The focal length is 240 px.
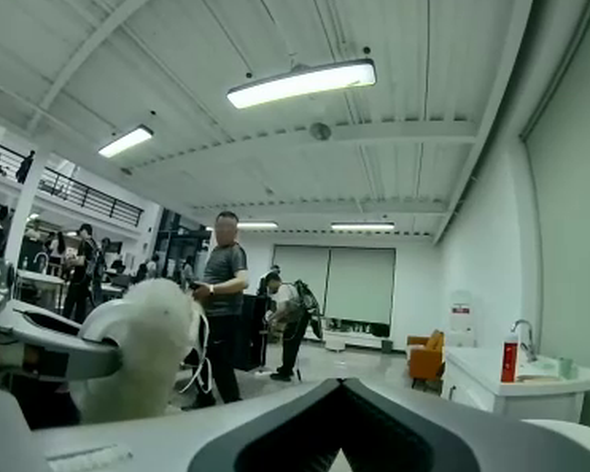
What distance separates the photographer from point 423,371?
2415mm

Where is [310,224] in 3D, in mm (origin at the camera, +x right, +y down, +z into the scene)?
(308, -225, 4816)

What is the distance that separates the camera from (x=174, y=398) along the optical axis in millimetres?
1818

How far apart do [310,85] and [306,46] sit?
343 millimetres

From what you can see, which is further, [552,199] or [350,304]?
[350,304]

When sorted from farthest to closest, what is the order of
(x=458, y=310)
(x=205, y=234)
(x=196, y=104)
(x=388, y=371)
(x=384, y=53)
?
1. (x=205, y=234)
2. (x=388, y=371)
3. (x=196, y=104)
4. (x=458, y=310)
5. (x=384, y=53)

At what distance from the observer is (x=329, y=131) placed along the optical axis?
1.995 meters

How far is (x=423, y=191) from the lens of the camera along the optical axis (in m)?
3.196

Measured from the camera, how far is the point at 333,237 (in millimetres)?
4870

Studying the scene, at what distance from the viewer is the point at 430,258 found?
4131 mm

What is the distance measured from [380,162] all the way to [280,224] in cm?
267.8

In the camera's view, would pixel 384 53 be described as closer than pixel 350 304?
Yes

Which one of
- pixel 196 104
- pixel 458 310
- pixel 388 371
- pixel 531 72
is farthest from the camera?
pixel 388 371

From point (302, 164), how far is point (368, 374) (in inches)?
122.18

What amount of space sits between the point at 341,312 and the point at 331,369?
1.461 meters

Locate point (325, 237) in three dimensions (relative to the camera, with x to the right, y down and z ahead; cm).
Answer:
(60.8, 2.6, 492.0)

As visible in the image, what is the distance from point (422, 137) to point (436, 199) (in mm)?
1746

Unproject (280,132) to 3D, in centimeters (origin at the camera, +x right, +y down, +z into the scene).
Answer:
(-17.8, -112.8, 261.3)

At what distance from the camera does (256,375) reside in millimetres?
2733

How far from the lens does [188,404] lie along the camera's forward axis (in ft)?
5.732

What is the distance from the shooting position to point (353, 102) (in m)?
2.040

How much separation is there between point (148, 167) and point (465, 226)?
4.687m
